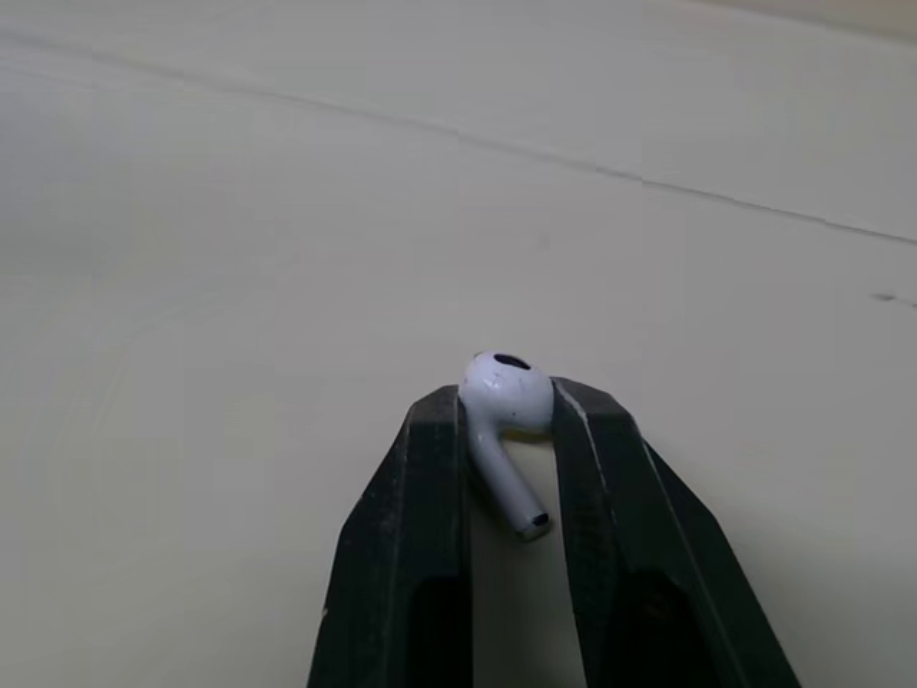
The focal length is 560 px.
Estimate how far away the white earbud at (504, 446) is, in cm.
9.4
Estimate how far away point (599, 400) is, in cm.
8.2
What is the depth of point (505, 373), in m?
0.095
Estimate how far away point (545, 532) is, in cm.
8.9
